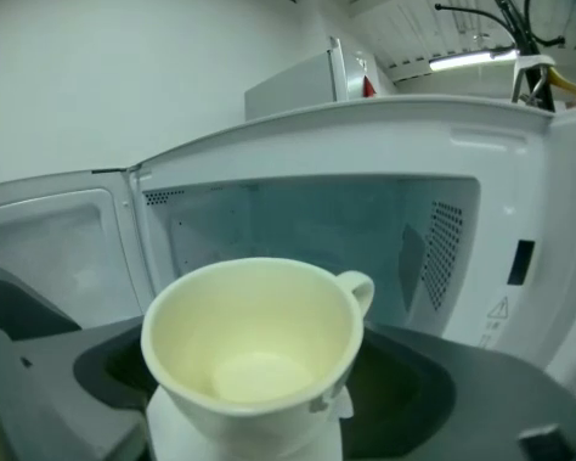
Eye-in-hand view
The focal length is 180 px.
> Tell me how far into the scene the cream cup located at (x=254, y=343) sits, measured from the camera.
0.095 metres
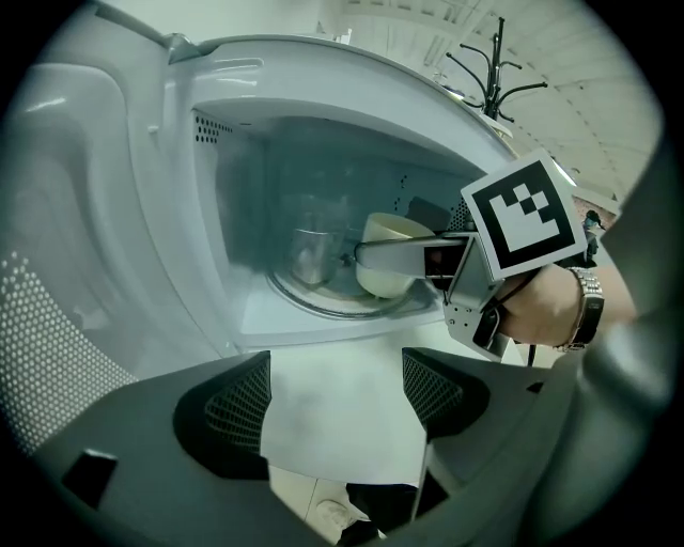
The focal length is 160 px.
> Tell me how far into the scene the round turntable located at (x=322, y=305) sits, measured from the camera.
0.179 metres
